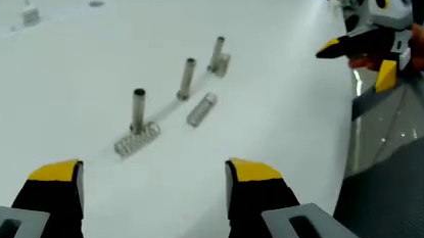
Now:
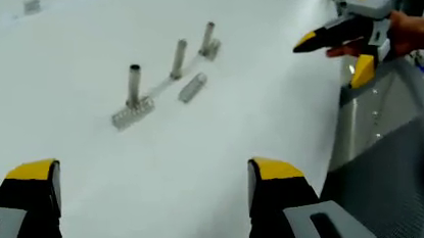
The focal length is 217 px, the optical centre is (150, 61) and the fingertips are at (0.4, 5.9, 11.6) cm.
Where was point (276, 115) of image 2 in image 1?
[288, 136]
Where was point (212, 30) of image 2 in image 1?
[221, 44]
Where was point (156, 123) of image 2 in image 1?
[162, 149]
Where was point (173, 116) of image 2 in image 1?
[180, 142]
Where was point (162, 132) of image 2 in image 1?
[170, 160]
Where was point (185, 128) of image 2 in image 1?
[194, 155]
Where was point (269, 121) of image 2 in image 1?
[280, 140]
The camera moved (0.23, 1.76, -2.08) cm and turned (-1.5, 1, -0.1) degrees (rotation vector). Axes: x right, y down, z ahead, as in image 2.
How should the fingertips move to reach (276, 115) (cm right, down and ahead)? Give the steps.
Same point in image 1: (288, 136)
Lens distortion: too large to triangulate
Depth ≈ 25.8 cm
Right of the camera ≈ 17.4 cm
Down from the camera ≈ 7.5 cm
Offset = (right, down, depth) - fingertips = (17.4, 7.5, 25.8) - (0.4, 5.9, 11.6) = (17.0, 1.6, 14.2) cm
Between the fingers? no
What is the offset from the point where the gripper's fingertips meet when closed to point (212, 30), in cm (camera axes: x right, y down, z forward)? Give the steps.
Same point in image 1: (221, 44)
Lens distortion: small
With the camera's turn undone = (221, 44) rotated by (1.5, -1, 0.1) degrees = (217, 39)
Shift in y = 39 - 30 = 9 px, too small to triangulate
Depth ≈ 32.8 cm
Right of the camera ≈ 9.6 cm
Down from the camera ≈ -4.9 cm
Offset = (right, down, depth) - fingertips = (9.6, -4.9, 32.8) - (0.4, 5.9, 11.6) = (9.2, -10.8, 21.2) cm
Between the fingers? no
